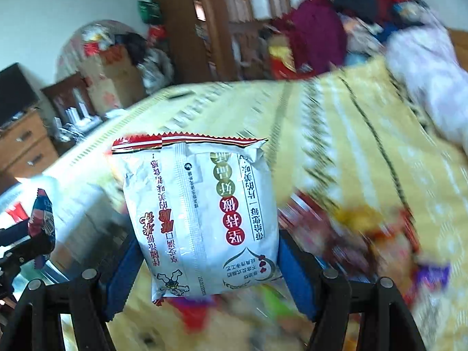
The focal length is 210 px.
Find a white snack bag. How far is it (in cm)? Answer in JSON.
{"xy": [202, 209], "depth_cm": 9.6}
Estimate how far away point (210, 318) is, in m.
0.232
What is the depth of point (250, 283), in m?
0.099
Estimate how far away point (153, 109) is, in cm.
99.1
